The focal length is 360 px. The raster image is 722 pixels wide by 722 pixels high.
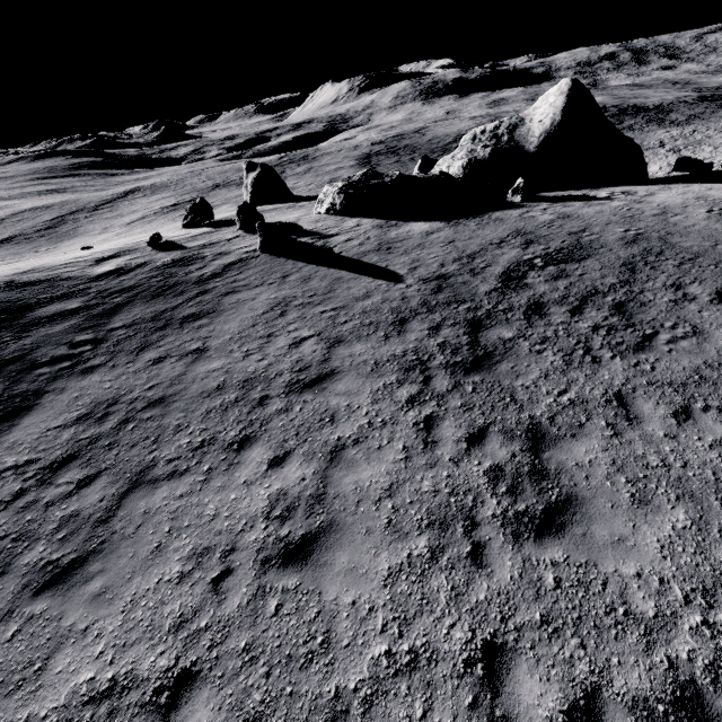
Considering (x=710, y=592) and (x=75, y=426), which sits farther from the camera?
(x=75, y=426)

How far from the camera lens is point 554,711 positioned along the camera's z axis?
4.20m

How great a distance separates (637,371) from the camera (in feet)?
27.3

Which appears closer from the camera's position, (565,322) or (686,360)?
(686,360)

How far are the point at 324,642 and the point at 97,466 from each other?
6.27 meters

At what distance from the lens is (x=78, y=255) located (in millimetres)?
20359

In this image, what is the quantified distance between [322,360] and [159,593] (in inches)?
238

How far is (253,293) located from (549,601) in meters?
12.4

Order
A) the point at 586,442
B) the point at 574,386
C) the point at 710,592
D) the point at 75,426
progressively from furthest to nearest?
the point at 75,426 > the point at 574,386 > the point at 586,442 > the point at 710,592

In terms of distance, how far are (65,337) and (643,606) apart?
16.2 m

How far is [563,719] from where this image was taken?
4.14 metres

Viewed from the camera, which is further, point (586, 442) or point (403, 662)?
point (586, 442)

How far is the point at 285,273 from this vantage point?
1472 cm

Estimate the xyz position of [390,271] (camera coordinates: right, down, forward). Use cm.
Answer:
(115, -345, 1388)

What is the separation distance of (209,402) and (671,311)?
1265 centimetres

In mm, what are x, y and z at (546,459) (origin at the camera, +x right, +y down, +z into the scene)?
(3512, 1868, 6832)

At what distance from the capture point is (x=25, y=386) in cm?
1041

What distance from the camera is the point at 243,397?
9.17m

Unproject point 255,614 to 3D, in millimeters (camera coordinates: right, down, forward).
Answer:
(-1572, 3774, 5379)

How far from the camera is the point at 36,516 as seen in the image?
282 inches

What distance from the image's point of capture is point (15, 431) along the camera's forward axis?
29.9ft

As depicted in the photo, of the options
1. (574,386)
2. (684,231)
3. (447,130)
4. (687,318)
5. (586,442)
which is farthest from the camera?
(447,130)

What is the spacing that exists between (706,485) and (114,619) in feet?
32.2
